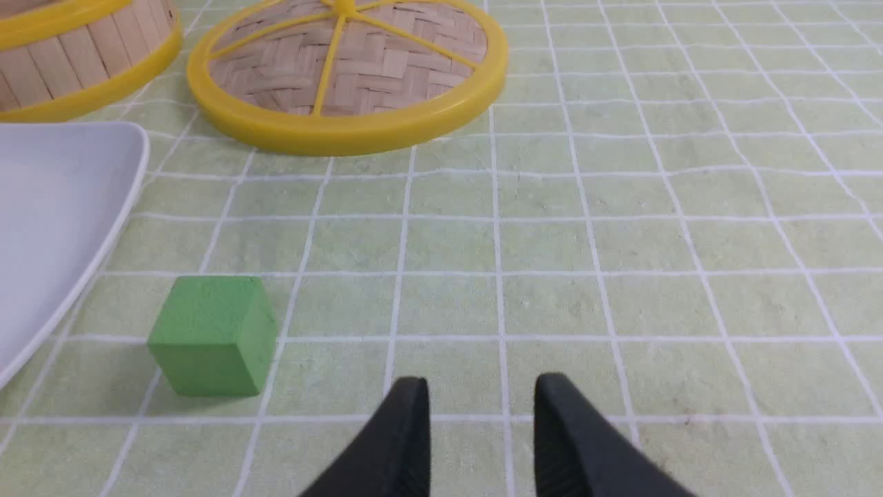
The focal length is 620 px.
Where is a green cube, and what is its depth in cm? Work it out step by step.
Location: (207, 335)
Opposite edges: (148, 336), (277, 336)
Size in pixels = 277 - 148 = 129 px
Real size ≈ 5.0 cm
Distance = focal length · real size / size in pixels = 620 · 5.0 / 129 = 24.0 cm
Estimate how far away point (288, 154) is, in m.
0.361
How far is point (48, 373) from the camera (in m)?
0.254
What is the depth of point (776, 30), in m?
0.461
